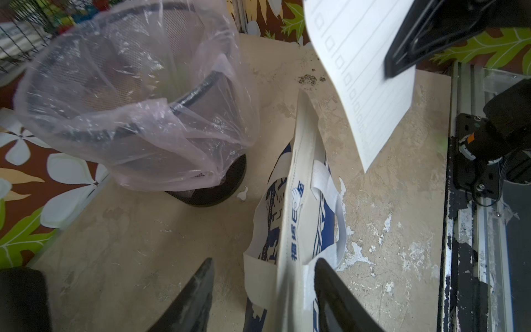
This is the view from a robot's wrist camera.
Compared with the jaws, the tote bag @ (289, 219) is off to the right.
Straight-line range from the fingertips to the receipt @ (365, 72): 0.112 meters.
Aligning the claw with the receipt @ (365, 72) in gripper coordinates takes 0.056 meters right and 0.084 meters up.
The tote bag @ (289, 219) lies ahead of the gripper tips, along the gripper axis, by 0.028 meters.
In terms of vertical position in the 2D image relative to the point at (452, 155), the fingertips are further down.
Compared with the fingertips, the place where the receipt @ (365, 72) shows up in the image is higher.
